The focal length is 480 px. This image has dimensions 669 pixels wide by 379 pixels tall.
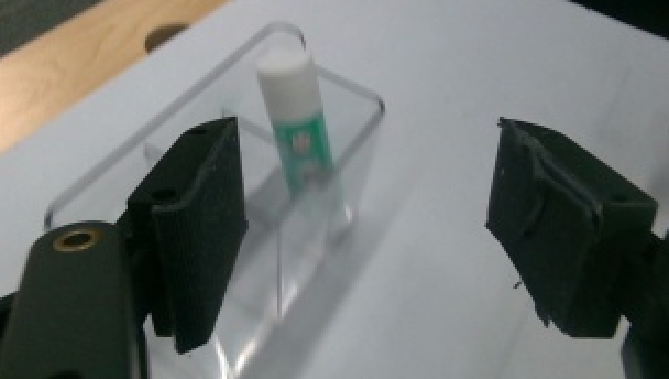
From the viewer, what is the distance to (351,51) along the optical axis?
0.37 metres

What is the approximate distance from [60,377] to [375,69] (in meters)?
0.33

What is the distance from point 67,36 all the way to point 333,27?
21.2cm

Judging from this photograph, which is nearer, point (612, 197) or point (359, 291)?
point (612, 197)

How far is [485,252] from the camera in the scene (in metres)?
0.27

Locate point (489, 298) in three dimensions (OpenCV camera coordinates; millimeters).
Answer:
(83, 59, 254)

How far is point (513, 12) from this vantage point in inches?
16.76

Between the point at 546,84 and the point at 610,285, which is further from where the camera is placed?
the point at 546,84

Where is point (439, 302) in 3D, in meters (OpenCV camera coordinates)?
(0.055, 0.060, 0.251)

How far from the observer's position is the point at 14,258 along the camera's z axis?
0.813 feet

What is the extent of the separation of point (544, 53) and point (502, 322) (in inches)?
9.72

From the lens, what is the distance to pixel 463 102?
0.35 m

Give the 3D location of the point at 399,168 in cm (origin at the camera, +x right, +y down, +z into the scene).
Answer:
(4.1, -1.3, 30.3)

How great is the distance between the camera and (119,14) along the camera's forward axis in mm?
407

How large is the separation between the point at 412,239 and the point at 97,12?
32.9cm

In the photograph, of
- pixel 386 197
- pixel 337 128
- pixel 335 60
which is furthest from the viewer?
pixel 335 60

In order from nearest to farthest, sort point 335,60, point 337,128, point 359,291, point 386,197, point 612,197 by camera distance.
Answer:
point 612,197, point 337,128, point 359,291, point 386,197, point 335,60

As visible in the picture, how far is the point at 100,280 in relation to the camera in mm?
67

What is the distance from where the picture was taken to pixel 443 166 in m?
0.31

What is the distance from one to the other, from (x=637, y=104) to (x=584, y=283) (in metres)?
0.35

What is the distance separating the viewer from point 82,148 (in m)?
0.29

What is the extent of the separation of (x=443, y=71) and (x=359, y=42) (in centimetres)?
6.9
